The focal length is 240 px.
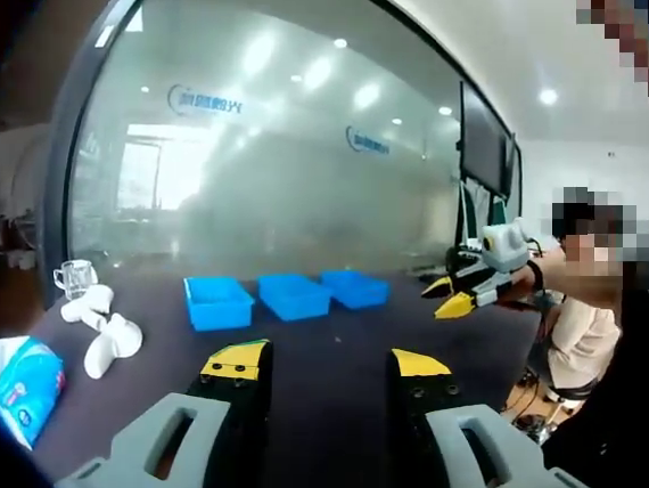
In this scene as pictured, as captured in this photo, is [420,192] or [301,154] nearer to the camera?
[301,154]

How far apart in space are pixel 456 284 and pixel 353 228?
0.593 meters

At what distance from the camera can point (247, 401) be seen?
0.207 ft

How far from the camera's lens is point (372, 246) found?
1.014 m

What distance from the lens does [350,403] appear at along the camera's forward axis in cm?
24.1

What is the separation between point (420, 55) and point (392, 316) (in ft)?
4.877

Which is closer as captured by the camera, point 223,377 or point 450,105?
point 223,377

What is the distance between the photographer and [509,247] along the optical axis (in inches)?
11.48

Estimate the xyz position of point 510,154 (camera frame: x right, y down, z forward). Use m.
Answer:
(1.068, -0.522, 1.006)

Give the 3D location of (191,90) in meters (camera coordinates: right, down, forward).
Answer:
(-0.396, -0.451, 0.523)

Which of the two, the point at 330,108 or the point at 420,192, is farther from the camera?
the point at 420,192

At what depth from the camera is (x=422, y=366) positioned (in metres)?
0.083

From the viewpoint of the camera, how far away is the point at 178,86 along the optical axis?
0.495 metres

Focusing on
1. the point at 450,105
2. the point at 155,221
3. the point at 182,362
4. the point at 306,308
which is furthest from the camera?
the point at 450,105

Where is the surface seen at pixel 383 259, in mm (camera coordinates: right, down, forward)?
(263, 69, 1059)

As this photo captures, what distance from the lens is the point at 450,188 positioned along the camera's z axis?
133.0cm

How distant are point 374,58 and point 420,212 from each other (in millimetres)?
820

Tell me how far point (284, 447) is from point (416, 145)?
1.264 meters

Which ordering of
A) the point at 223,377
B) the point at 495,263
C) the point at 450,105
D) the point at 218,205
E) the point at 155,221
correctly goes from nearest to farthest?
the point at 223,377 → the point at 495,263 → the point at 155,221 → the point at 218,205 → the point at 450,105

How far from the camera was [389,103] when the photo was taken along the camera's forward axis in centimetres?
95.6

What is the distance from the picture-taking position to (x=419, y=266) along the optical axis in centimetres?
123.5

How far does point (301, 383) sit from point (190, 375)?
148mm

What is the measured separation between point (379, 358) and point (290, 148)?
0.665 m
